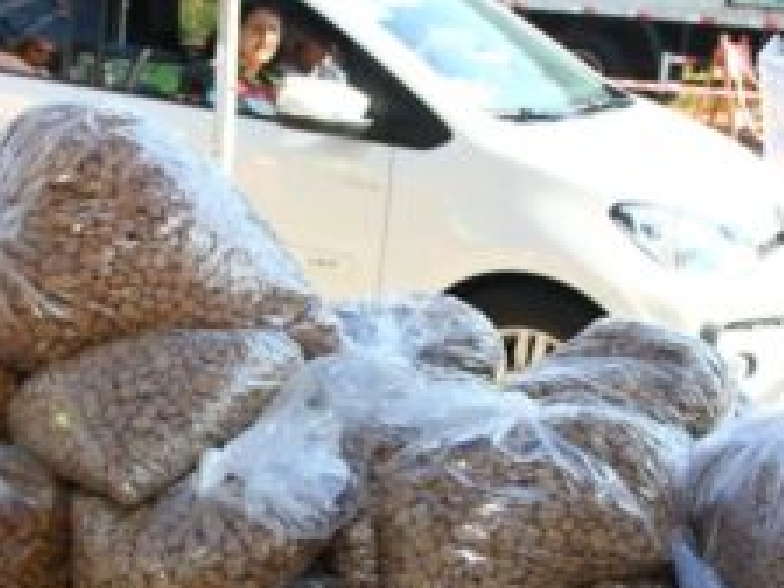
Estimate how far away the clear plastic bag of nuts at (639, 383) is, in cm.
147.8
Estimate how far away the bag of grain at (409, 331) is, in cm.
165.7
